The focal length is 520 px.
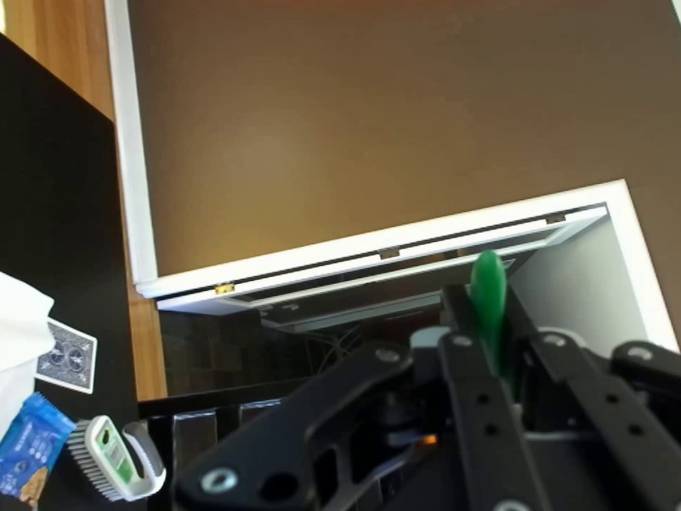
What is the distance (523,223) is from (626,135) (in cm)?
57.3

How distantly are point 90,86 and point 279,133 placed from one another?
2.682 feet

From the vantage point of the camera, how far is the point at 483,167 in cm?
229.8

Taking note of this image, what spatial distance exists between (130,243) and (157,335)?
0.477 meters

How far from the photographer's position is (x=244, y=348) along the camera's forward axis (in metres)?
3.826

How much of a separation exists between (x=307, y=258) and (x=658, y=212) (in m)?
1.539

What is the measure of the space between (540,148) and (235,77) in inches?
58.86

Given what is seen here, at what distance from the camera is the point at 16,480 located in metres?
0.371

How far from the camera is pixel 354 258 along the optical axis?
2.511 meters

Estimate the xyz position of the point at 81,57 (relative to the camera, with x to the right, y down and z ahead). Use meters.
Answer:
(-1.106, -0.851, 2.357)

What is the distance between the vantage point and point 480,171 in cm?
229.9

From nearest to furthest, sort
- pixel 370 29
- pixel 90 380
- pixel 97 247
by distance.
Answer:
1. pixel 90 380
2. pixel 97 247
3. pixel 370 29

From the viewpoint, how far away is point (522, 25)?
7.617 feet

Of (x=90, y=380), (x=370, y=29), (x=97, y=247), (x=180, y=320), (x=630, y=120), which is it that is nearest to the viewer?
(x=90, y=380)

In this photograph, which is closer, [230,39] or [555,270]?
[230,39]

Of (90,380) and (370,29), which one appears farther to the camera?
(370,29)

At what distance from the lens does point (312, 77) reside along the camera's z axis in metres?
2.518

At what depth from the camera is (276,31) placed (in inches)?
102.27

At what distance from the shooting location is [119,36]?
2701mm

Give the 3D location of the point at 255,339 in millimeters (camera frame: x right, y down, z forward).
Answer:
(-651, 649, 4081)

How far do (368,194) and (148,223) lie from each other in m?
1.098

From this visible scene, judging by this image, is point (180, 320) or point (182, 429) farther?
point (180, 320)

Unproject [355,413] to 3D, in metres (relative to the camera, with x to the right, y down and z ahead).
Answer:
(0.003, 0.031, 0.103)
